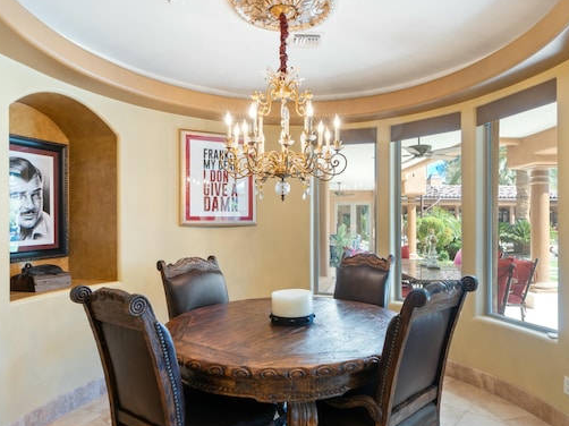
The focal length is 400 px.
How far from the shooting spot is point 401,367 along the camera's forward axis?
1564 millimetres

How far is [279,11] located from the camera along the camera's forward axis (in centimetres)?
224

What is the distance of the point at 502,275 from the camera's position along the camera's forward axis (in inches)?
126

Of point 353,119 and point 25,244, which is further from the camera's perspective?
point 353,119

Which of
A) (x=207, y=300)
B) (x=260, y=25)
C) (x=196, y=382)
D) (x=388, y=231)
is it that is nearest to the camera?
(x=196, y=382)

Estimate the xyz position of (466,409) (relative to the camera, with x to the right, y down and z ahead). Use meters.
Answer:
(1.31, 1.42, 2.77)

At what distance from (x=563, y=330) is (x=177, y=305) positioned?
2.53 metres

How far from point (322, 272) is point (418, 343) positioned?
9.22 ft

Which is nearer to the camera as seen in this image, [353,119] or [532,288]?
[532,288]

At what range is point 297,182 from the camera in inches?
169

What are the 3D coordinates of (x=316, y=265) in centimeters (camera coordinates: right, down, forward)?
(36, 58, 436)

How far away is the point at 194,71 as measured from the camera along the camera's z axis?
3224 millimetres

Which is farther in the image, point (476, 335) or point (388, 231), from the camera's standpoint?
point (388, 231)

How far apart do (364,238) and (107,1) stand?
3.03 meters

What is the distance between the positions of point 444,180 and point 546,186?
966 millimetres

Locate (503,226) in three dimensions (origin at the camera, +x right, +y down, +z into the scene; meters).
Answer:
(1.80, 0.11, 3.20)

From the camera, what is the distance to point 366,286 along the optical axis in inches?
114

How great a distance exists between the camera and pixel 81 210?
353 centimetres

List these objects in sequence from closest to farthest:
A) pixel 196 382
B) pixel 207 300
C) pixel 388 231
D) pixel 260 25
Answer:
pixel 196 382, pixel 260 25, pixel 207 300, pixel 388 231

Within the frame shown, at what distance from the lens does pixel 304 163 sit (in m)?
2.26

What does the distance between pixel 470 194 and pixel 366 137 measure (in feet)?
3.99

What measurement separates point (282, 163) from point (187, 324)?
105cm

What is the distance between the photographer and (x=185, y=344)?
6.14ft
